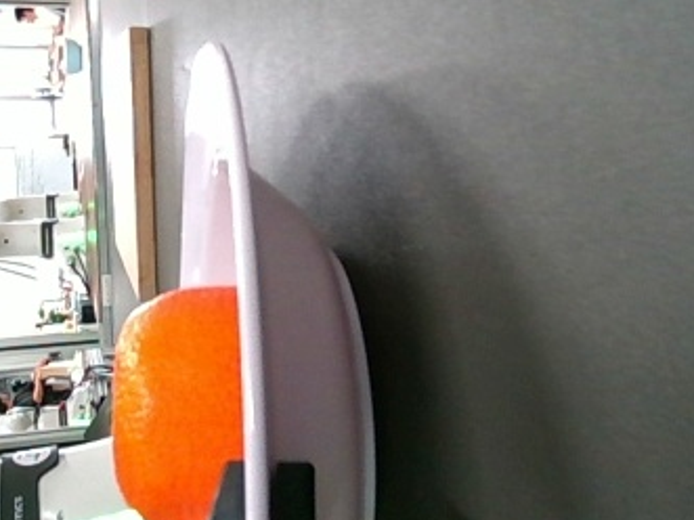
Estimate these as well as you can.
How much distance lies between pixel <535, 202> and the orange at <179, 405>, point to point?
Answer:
9.7 centimetres
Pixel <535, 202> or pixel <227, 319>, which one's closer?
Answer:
pixel <535, 202>
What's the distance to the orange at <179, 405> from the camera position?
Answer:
18.8 centimetres
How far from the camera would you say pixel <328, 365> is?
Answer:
17.0 centimetres
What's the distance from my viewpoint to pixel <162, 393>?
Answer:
18.9 centimetres
